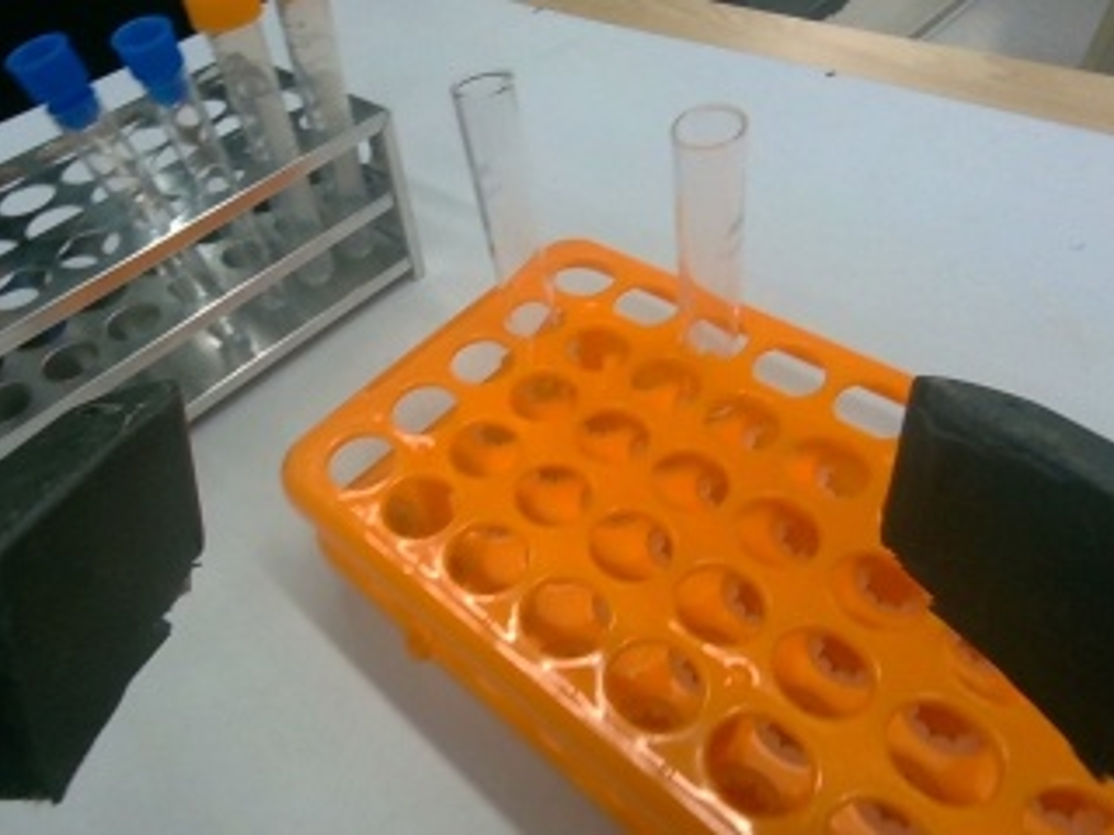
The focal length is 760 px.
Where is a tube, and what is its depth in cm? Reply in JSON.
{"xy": [711, 130], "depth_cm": 15.4}
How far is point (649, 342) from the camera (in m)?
0.207
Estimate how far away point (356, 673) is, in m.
0.205
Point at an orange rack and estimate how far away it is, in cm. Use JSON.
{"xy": [593, 495], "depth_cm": 17.6}
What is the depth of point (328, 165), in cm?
27.0
